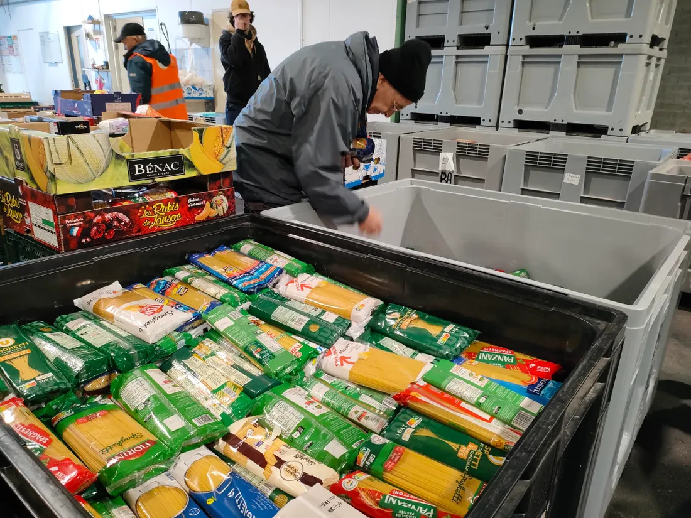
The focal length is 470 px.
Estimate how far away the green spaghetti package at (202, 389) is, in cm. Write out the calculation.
Edge pixels: (173, 354), (245, 416)
True span ≈ 20.3 cm
Span in the image = √((245 - 173)² + (416 - 354)²) = 95 px
Distance from the camera = focal length · true span / span in the image = 470 · 20.3 / 95 = 100.4 cm
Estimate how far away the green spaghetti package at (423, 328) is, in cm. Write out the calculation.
Edge pixels: (373, 314), (467, 347)
True span ≈ 24.4 cm
Span in the image = √((467 - 373)² + (347 - 314)²) = 100 px
Distance from the camera = focal length · true span / span in the image = 470 · 24.4 / 100 = 114.7 cm
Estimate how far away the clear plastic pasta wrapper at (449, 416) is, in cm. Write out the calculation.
Edge pixels: (403, 389), (516, 442)
True span ≈ 24.8 cm
Span in the image = √((516 - 403)² + (442 - 389)²) = 125 px
Distance from the camera = focal length · true span / span in the image = 470 · 24.8 / 125 = 93.2 cm
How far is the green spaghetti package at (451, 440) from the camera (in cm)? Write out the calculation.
Edge pixels: (391, 420), (499, 469)
True span ≈ 22.2 cm
Span in the image = √((499 - 391)² + (469 - 420)²) = 119 px
Distance from the camera = focal length · true span / span in the image = 470 · 22.2 / 119 = 87.7 cm
